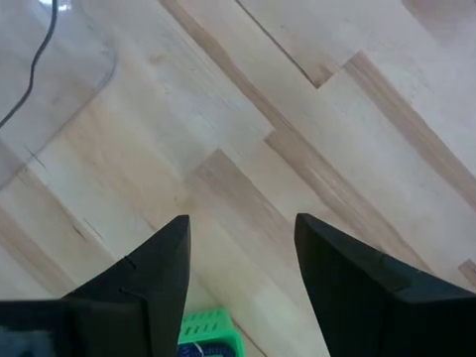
what correction lines the end effector up with the green tray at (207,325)? horizontal and vertical
In mm, please. Tell me briefly.

Move the gripper 19 mm left and 136 mm down.

Along the approach axis only, how far from the fingertips to the green tray (mm)? Tell me briefly.

Roughly 95 mm ahead of the tips.

